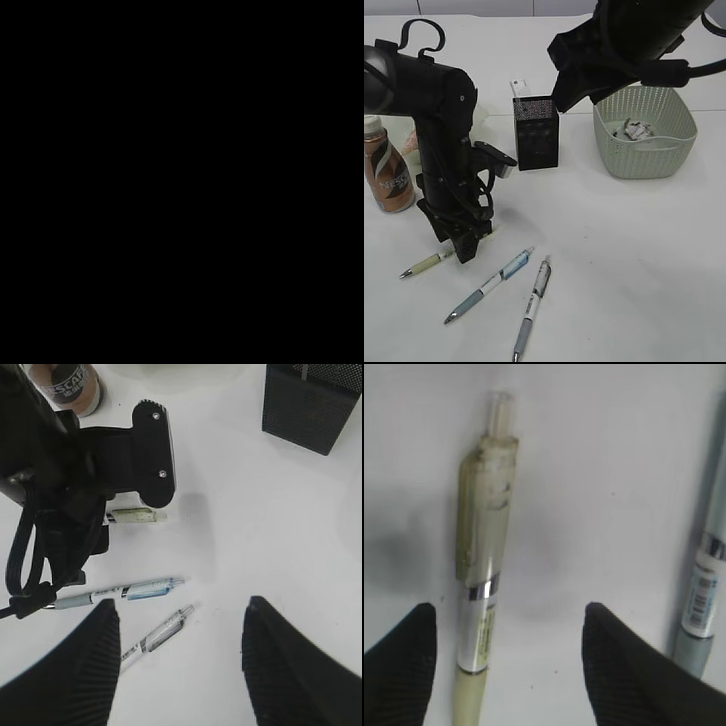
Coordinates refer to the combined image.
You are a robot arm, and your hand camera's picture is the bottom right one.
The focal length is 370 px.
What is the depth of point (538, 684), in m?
0.157
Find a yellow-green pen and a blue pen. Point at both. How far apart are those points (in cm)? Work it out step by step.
Yellow-green pen: at (484, 538), depth ≈ 11.2 cm
Blue pen: at (717, 561), depth ≈ 12.2 cm
Gap across the image ≈ 7.6 cm
Depth gap = 12.2 - 11.2 = 1.0 cm
Distance = √(gap across the image² + depth gap²) = √(7.6² + 1.0²) = 7.7 cm
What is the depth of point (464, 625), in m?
0.129
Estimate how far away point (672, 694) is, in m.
0.070
